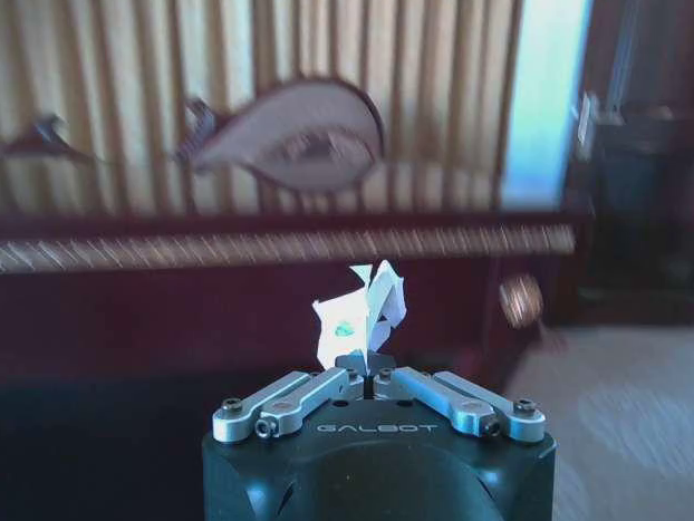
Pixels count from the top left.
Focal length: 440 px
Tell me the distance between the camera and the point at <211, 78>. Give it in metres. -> 2.04 metres
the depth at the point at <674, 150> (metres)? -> 1.58 metres
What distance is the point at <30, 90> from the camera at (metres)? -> 1.94 metres
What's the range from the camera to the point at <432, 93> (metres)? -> 2.20 metres
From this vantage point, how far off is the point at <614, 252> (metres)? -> 1.75 metres
